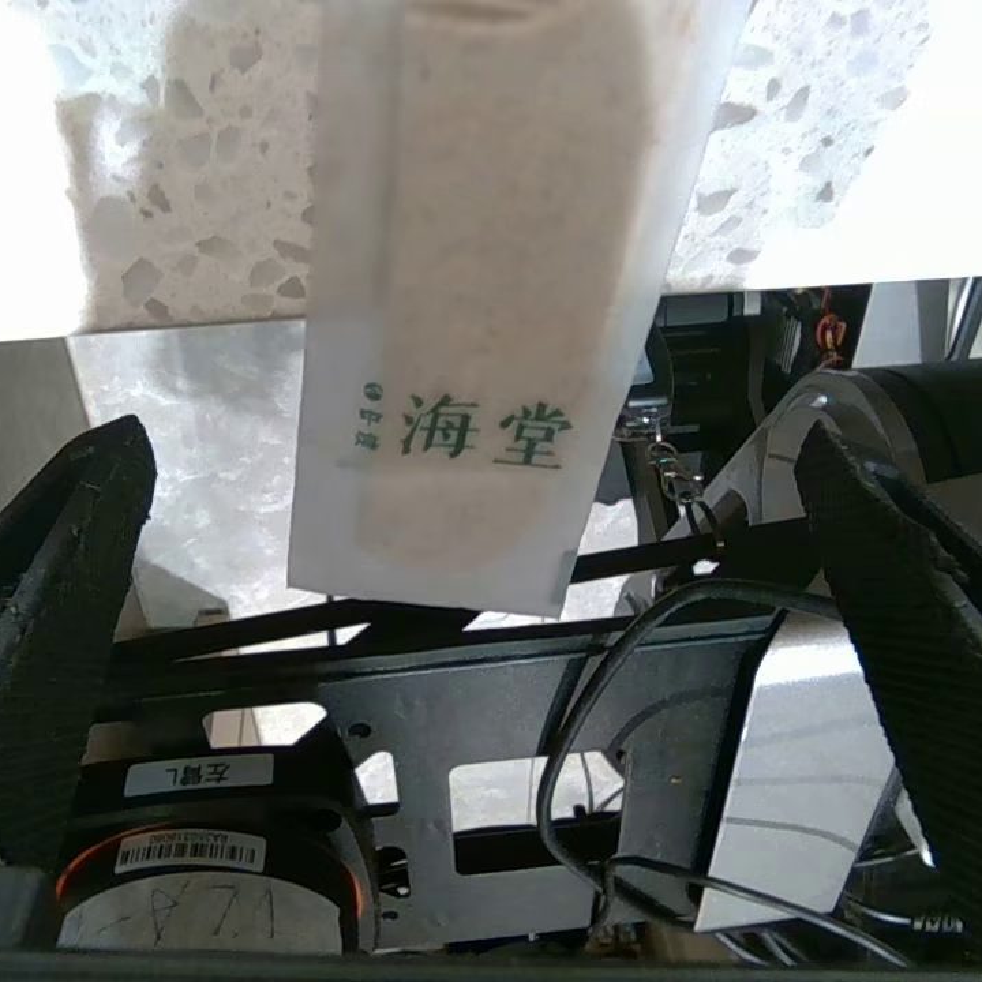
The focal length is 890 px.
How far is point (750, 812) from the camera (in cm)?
27.0
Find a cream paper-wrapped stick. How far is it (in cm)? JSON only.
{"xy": [517, 111], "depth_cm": 8.8}
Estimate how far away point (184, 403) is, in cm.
109.2
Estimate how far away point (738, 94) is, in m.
0.09
